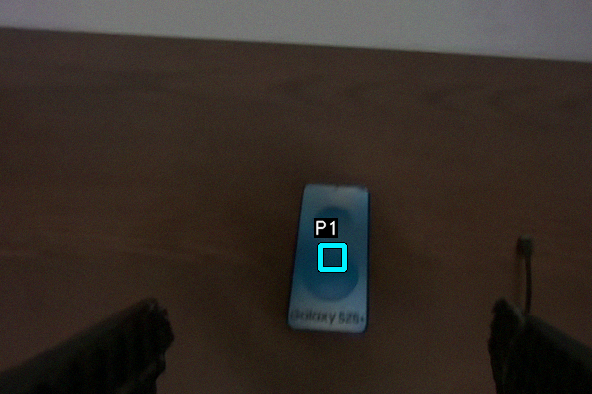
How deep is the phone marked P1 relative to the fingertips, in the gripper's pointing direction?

I'd say 21.7 centimeters.

